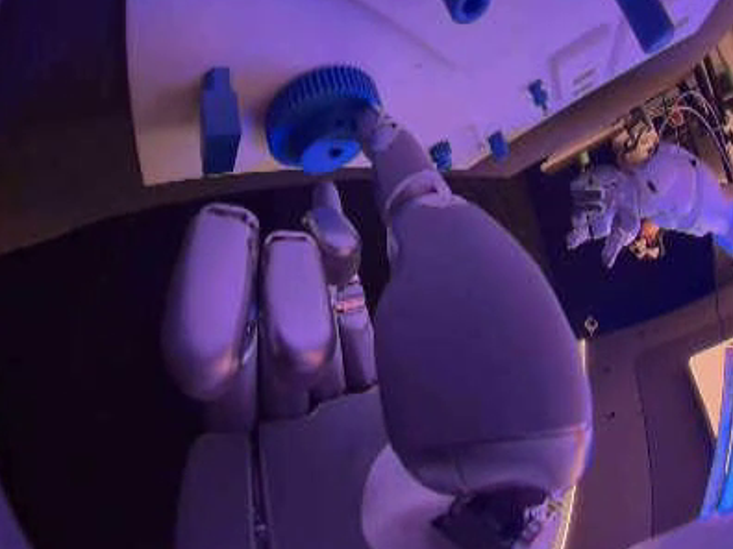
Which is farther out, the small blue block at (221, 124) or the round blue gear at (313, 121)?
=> the round blue gear
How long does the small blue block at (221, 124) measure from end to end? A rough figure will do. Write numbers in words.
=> three centimetres
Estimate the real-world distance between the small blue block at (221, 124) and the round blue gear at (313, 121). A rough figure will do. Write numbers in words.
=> four centimetres
